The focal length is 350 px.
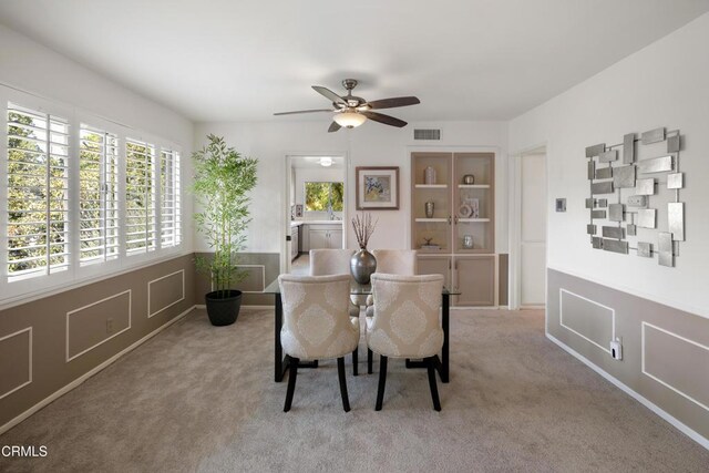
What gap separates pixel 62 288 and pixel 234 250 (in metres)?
2.25

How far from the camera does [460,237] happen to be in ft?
16.5

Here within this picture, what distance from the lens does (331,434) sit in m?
2.17

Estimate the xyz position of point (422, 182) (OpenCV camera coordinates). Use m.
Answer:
(0.98, -0.78, 4.98)

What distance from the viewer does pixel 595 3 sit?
2051mm

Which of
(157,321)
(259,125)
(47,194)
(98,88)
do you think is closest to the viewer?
(47,194)

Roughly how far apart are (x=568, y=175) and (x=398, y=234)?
7.13 ft

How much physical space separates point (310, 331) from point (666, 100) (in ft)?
9.55

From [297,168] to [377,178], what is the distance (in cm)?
492

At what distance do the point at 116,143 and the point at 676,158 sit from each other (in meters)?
4.52

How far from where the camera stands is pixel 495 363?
3.18 meters

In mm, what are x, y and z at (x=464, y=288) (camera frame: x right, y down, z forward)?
(1564, 739, 4914)

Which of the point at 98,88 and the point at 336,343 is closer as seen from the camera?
the point at 336,343

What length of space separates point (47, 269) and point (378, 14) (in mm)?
2920

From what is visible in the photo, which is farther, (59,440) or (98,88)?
(98,88)

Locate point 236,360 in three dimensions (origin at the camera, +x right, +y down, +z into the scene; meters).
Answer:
(-1.11, 1.16, 3.25)

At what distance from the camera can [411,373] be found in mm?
2969

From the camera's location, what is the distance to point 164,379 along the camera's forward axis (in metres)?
2.88

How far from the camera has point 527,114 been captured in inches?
170

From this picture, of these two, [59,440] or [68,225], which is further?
[68,225]

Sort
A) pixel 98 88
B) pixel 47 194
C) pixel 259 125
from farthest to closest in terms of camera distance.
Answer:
1. pixel 259 125
2. pixel 98 88
3. pixel 47 194

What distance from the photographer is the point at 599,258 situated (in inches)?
121

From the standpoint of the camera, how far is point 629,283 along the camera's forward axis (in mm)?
2734
